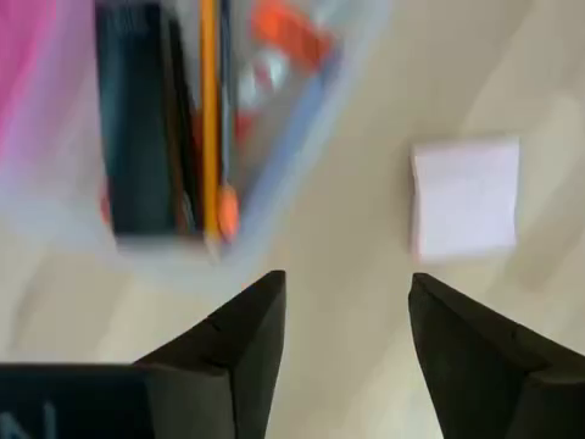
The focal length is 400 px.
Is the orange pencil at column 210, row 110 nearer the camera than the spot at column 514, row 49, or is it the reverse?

the orange pencil at column 210, row 110

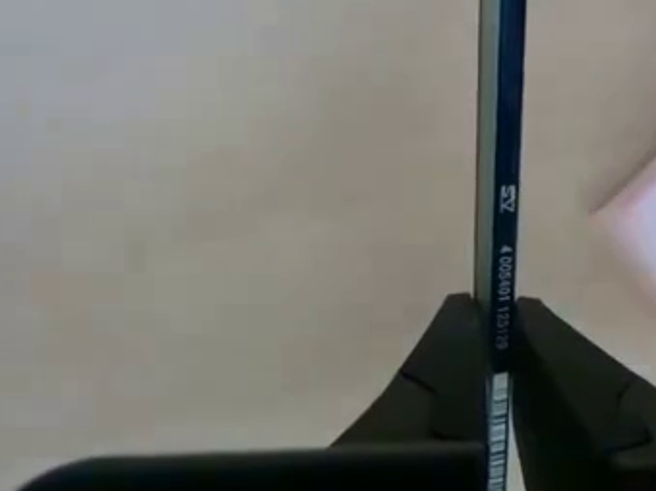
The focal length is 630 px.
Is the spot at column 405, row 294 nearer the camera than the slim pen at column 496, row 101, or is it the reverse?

the slim pen at column 496, row 101

